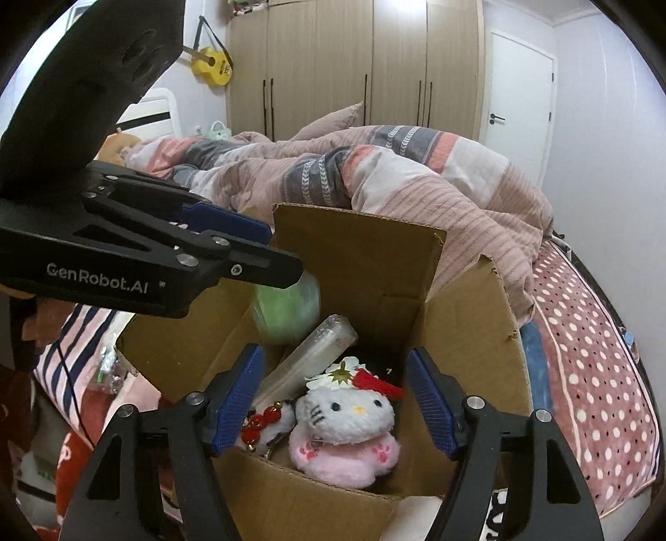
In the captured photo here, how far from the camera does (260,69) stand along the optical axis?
1.54 meters

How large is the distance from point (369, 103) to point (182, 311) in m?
2.10

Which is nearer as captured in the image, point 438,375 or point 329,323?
point 438,375

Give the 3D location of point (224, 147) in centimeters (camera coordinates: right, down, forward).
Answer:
(-38.1, -48.8, 76.2)

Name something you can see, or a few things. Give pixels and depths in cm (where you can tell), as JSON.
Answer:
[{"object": "small red-beaded plush", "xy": [262, 425], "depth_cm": 17.5}, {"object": "polka-dot blanket", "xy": [583, 354]}, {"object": "clear plastic case", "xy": [308, 354]}, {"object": "red bow", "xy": [375, 384], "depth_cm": 16.4}, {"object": "open cardboard box", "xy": [466, 333], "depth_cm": 13.7}]

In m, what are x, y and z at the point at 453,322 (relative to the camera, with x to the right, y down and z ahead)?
(0.080, 0.025, 0.155)

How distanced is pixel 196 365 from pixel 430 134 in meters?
0.66

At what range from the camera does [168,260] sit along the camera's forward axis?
0.06m

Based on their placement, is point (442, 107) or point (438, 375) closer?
point (438, 375)

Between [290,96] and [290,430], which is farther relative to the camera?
[290,96]

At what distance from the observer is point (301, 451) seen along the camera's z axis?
13.9cm

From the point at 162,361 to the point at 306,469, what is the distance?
4.18 inches

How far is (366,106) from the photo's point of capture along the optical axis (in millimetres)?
1625

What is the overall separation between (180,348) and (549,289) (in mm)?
593

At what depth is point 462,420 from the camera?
66 mm

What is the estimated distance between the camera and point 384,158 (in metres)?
0.39

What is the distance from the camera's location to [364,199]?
0.40 meters

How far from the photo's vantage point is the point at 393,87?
1.48 m
